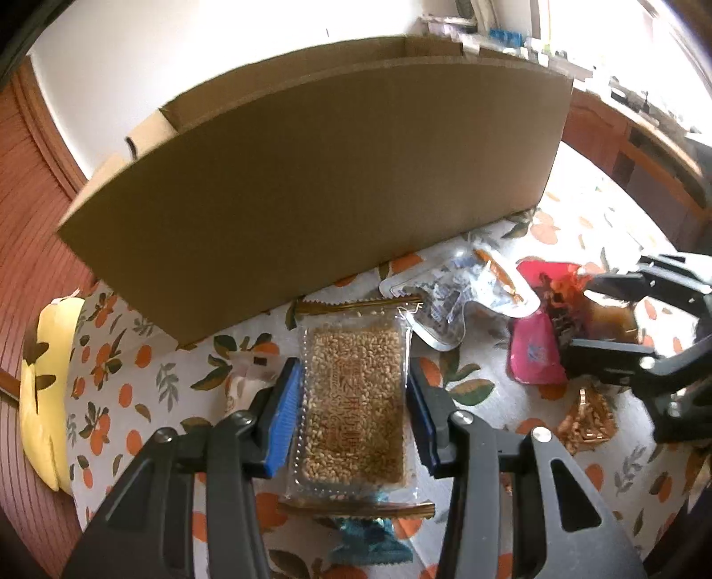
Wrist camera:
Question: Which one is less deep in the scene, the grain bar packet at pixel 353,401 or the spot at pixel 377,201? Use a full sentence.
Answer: In the depth comparison of the grain bar packet at pixel 353,401 and the spot at pixel 377,201, the closer one is the grain bar packet at pixel 353,401.

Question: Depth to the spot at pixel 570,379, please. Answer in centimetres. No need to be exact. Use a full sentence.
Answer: The z-distance from the camera to the spot at pixel 570,379 is 11 centimetres.

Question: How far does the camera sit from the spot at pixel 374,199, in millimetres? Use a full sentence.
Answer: The spot at pixel 374,199 appears at a camera distance of 130 millimetres.

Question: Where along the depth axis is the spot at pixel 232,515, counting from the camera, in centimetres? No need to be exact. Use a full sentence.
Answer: The spot at pixel 232,515 lies at roughly 4 centimetres from the camera.

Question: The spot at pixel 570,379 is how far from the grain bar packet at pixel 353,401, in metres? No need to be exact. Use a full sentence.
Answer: Between the grain bar packet at pixel 353,401 and the spot at pixel 570,379, the distance is 0.12 metres.

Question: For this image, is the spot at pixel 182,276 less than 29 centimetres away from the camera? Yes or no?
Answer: Yes.

